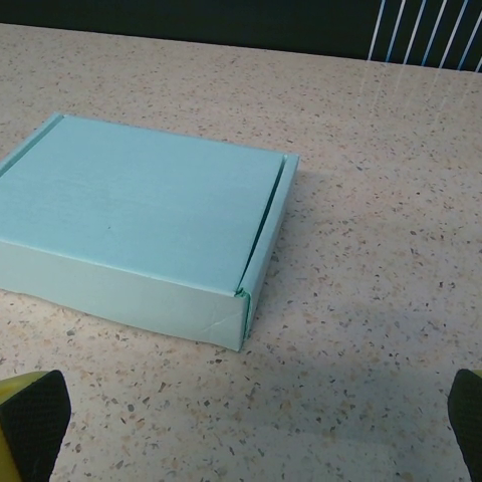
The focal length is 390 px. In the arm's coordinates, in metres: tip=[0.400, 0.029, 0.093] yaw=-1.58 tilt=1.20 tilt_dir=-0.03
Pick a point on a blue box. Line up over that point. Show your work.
Blue box: at (121, 226)
Where the gripper would land: (247, 475)
Gap right in the image: about -0.061 m
Gap up in the image: about 0.093 m
Image right, in the arm's axes = (cos(yaw), sin(yaw)) = (cos(-1.58), sin(-1.58)) = (-0.009, -1.000)
Image up, in the arm's axes = (-sin(yaw), cos(yaw)) = (1.000, -0.009)
Move = gap right * image right + gap up * image up = -0.061 * (-0.009, -1.000) + 0.093 * (1.000, -0.009) = (0.094, 0.060) m
New position = tip + move = (0.400, 0.029) + (0.094, 0.060) = (0.494, 0.089) m
Length of the move = sqrt(0.094^2 + 0.060^2) = 0.112 m
Lined up already (within 0.02 m)? 0.112 >= 0.02, so no
